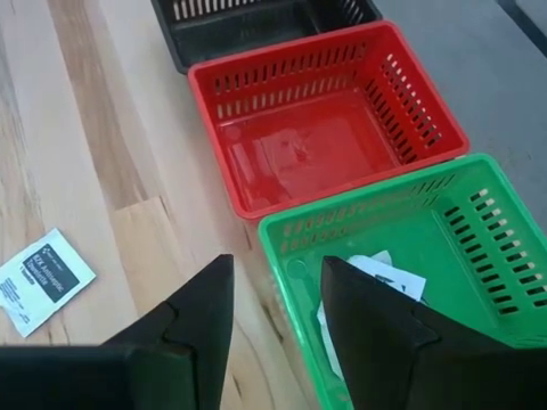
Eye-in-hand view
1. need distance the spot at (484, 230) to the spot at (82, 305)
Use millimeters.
My estimate is 263 millimeters.
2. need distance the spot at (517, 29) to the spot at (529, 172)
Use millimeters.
My estimate is 681 millimeters.
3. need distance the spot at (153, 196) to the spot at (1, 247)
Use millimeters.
My estimate is 108 millimeters.
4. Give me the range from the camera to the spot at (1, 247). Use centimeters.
I'd say 23.7 centimeters.
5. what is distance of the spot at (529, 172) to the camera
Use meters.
The spot at (529, 172) sits about 1.356 meters away.
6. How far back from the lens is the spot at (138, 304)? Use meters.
Roughly 0.235 meters.
